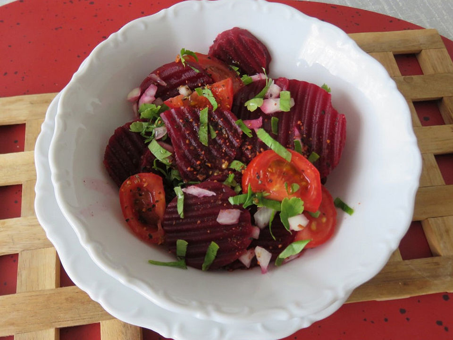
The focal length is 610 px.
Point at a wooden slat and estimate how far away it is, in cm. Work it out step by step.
Location: (398, 40)
Endpoints: (349, 36), (441, 40)
Apparent size = sqrt((441 - 349)**2 + (40 - 36)**2) = 92 px
True size ~ 6.1 cm
Distance = focal length * true size / apparent size = 610 * 6.1 / 92 = 40.4 cm
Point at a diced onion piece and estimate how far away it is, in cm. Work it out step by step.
Location: (198, 191)
Endpoints: (182, 189), (215, 194)
Apparent size = sqrt((215 - 182)**2 + (194 - 189)**2) = 33 px
True size ~ 1.5 cm
Distance = focal length * true size / apparent size = 610 * 1.5 / 33 = 27.7 cm
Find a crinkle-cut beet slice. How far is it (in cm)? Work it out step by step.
Location: (207, 226)
Endpoints: (164, 213), (250, 241)
Apparent size = sqrt((250 - 164)**2 + (241 - 213)**2) = 90 px
True size ~ 4.2 cm
Distance = focal length * true size / apparent size = 610 * 4.2 / 90 = 28.5 cm
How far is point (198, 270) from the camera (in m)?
0.283
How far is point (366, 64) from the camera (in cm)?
30.4
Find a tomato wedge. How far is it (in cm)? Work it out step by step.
Location: (284, 178)
Endpoints: (246, 167), (320, 189)
Apparent size = sqrt((320 - 246)**2 + (189 - 167)**2) = 77 px
True size ~ 3.7 cm
Distance = focal length * true size / apparent size = 610 * 3.7 / 77 = 29.3 cm
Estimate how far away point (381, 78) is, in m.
0.299
